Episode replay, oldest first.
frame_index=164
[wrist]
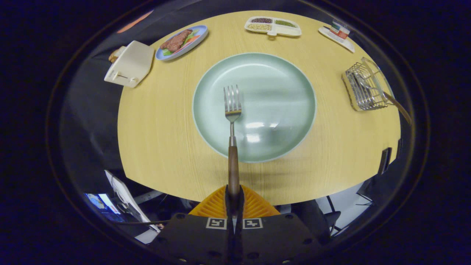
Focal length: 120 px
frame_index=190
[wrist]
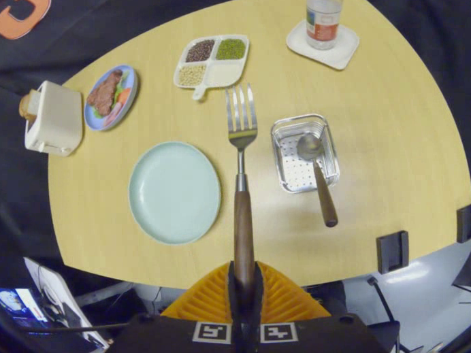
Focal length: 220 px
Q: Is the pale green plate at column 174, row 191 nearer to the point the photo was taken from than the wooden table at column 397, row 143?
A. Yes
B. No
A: B
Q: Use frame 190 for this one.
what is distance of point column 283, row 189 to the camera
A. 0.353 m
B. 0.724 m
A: A
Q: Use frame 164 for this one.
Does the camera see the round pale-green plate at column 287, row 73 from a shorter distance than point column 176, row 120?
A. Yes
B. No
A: A
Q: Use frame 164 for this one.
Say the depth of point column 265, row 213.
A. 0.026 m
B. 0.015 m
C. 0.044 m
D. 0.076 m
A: D
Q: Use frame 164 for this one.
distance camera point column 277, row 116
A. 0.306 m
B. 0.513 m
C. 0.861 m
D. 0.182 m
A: D
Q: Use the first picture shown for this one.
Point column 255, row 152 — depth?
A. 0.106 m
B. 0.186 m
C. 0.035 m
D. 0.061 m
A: B
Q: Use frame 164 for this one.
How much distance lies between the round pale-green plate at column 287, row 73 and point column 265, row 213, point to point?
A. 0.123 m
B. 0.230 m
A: B
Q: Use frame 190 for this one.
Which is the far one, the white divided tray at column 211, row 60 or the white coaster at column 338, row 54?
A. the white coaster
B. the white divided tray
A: B
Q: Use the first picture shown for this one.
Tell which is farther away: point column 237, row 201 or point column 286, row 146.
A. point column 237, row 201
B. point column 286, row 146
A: B
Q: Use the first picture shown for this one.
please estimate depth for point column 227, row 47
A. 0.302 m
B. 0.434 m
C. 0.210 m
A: C
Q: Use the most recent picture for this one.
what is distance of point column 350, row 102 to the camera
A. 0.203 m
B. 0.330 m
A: B
